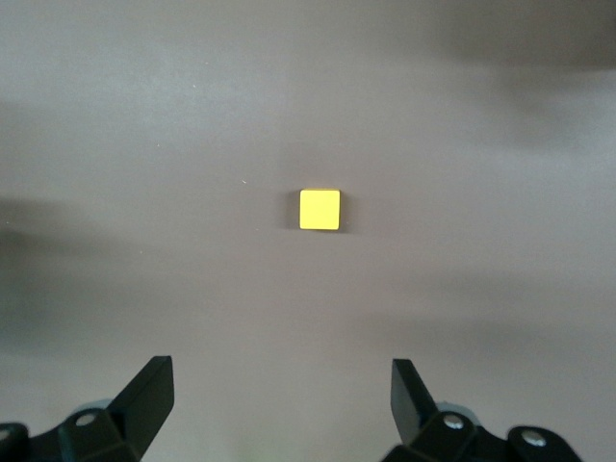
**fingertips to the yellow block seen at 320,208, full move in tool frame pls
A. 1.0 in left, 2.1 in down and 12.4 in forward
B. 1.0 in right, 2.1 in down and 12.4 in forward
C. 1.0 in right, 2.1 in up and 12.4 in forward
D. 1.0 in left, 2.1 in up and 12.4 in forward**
C

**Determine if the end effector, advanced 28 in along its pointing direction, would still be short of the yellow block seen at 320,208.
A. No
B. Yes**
A

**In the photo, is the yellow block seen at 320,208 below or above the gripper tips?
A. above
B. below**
A

